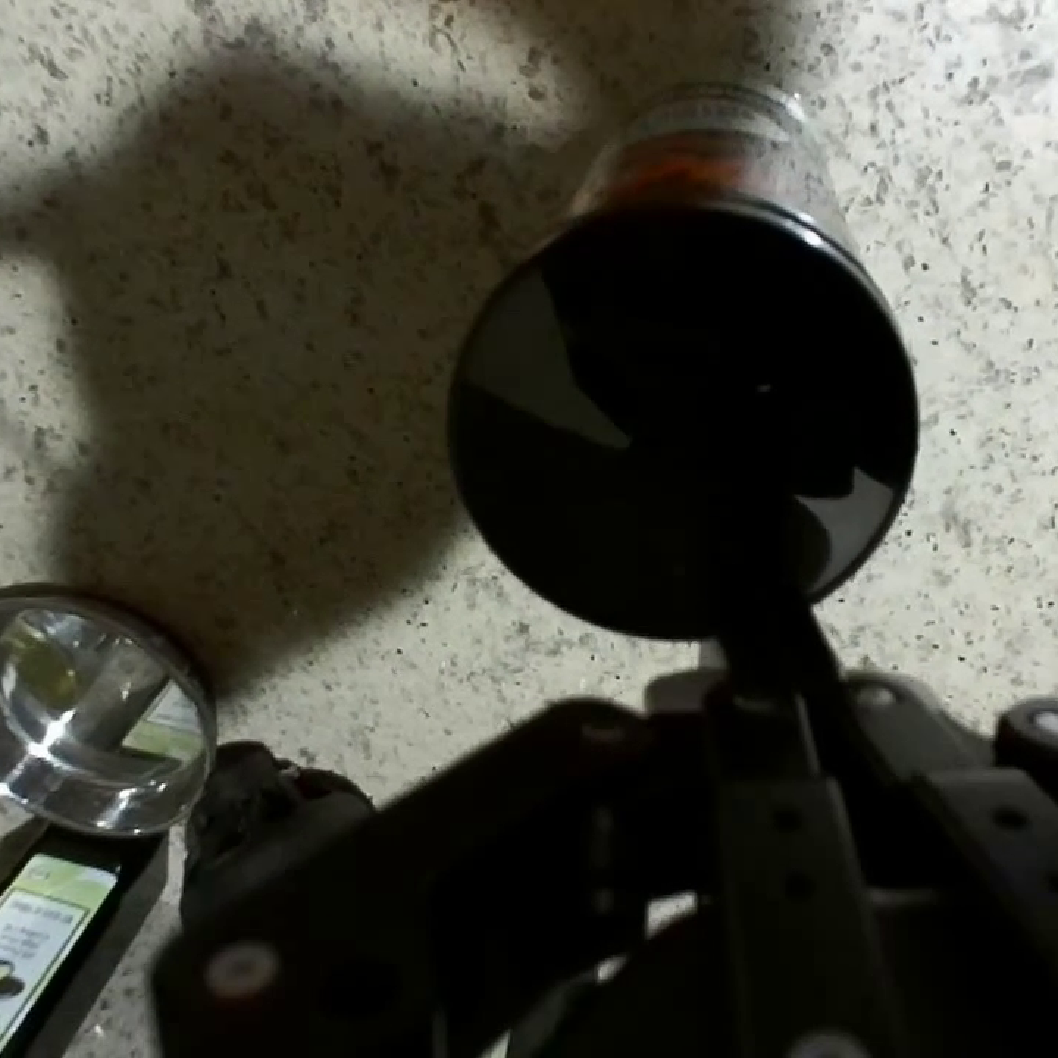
To fit around the dark round lid seen at column 684, row 409, the fingers should spread seven centimetres.
The distance from the camera to the dark round lid seen at column 684, row 409 is seventeen centimetres.
